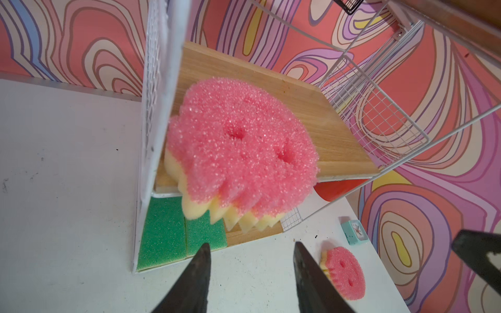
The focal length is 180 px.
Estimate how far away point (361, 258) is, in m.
0.499
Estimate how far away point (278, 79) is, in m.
0.280
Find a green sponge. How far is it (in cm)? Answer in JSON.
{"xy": [162, 249], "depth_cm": 26.5}
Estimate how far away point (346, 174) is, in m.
0.205
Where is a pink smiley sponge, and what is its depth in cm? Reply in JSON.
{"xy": [242, 157], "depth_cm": 9.6}
